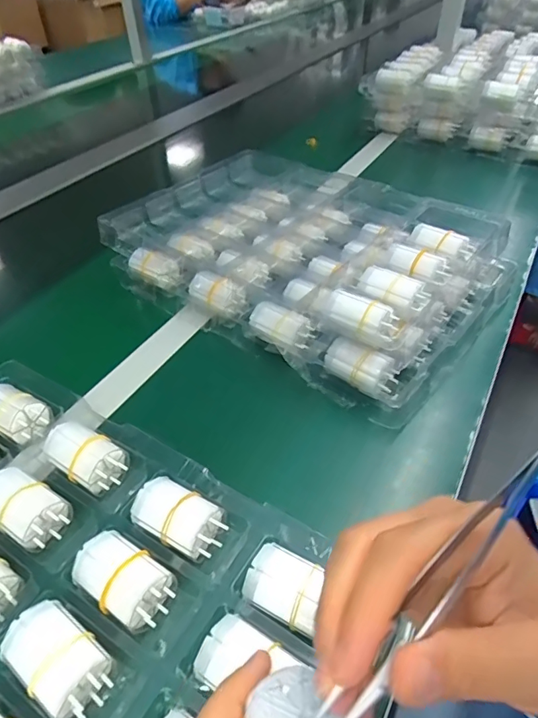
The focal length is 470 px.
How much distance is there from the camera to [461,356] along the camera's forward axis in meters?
0.462

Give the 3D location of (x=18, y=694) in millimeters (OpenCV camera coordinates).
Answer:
(-136, 182, 253)

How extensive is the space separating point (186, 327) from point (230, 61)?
1.841 m

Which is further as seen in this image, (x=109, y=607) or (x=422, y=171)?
(x=422, y=171)

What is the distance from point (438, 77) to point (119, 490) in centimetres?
80.7

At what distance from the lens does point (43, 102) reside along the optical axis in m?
1.196

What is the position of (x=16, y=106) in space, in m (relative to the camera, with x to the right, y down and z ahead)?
(-0.599, -0.599, 1.146)

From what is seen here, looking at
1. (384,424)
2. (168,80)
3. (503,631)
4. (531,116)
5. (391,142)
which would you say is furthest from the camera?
(168,80)

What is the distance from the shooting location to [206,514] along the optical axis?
323 millimetres

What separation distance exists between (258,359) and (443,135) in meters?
0.644

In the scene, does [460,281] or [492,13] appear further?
[492,13]

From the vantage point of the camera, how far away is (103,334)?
5.923ft

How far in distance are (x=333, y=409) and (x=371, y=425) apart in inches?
1.42

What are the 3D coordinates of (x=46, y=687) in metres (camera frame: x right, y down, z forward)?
(-0.119, 0.176, 0.250)

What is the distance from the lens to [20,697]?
25.2 cm

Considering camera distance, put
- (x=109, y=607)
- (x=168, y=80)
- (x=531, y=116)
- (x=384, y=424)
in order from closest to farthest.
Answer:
1. (x=109, y=607)
2. (x=384, y=424)
3. (x=531, y=116)
4. (x=168, y=80)

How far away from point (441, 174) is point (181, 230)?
0.553 metres

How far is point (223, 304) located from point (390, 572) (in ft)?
1.233

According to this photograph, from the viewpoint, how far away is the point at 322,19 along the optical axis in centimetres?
205.1

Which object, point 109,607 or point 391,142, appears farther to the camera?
point 391,142

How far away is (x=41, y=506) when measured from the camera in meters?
0.326

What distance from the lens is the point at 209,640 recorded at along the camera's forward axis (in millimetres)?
259

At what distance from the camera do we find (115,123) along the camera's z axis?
1.531m
